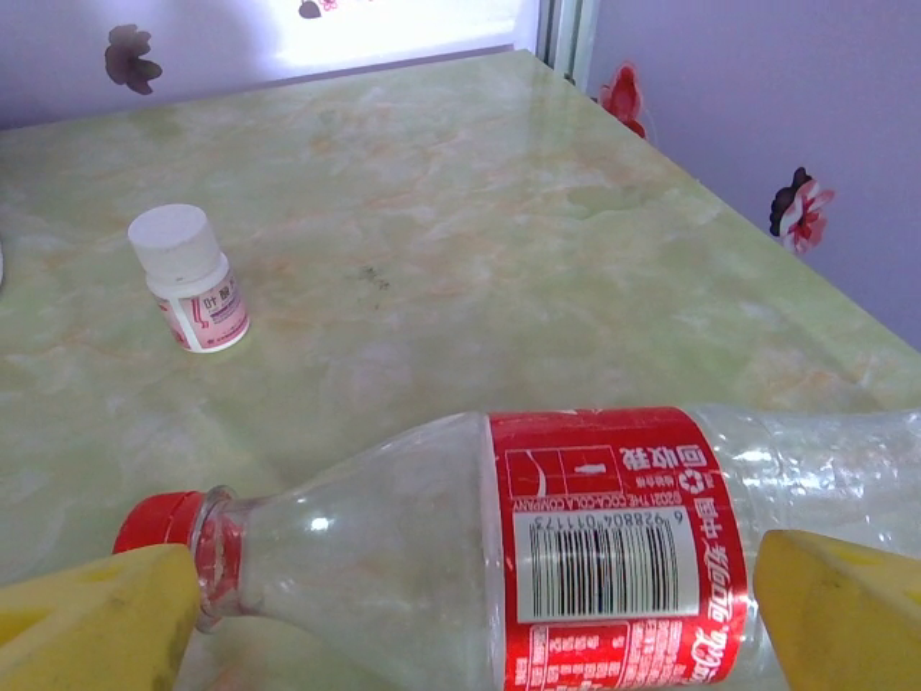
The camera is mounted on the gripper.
[INFO] distance from fingertips to the small white-capped pill jar at <190, 278>: 5.9 in
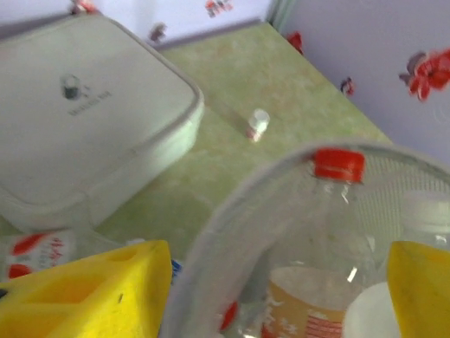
[INFO] distance from fingertips to the red-capped bottle at <337, 165>: 4.3 in
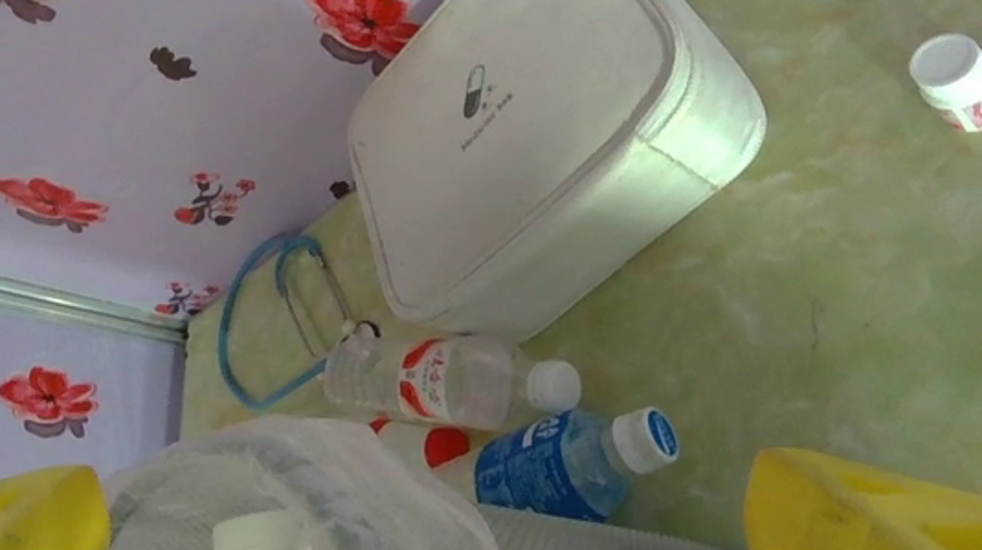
[INFO] distance from fingertips to the box at <535, 120>: 14.2 in
